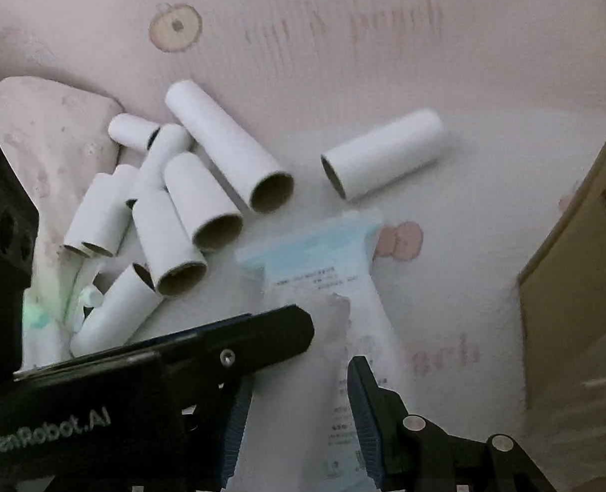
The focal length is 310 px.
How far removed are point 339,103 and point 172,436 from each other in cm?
31.9

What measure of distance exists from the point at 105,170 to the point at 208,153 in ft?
0.596

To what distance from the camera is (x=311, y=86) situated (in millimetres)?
304

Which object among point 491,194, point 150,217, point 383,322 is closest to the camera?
point 383,322

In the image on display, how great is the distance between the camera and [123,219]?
28.6 centimetres

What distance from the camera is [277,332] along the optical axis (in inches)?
3.63

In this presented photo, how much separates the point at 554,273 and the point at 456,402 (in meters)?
0.095

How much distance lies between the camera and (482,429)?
0.138 meters

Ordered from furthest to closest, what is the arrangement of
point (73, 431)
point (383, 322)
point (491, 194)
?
1. point (491, 194)
2. point (383, 322)
3. point (73, 431)

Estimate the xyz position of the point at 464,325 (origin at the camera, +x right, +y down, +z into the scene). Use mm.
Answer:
(104, 48, 174)

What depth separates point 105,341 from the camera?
207 mm

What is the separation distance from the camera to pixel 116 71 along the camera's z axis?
30.9 cm

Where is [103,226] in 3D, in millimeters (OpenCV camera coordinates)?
(-203, -26, 269)

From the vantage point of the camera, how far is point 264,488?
0.310 feet

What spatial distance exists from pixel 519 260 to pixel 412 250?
83mm

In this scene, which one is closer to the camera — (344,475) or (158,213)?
(344,475)

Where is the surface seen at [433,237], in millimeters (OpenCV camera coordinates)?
(93, -8, 209)

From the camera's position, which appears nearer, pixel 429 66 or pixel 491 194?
pixel 491 194

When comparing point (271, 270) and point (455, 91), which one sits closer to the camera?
point (271, 270)

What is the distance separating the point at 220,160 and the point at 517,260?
25.1 centimetres

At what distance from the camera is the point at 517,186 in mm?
209

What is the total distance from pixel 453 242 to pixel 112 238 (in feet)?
1.023

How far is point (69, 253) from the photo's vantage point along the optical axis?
28.6 centimetres
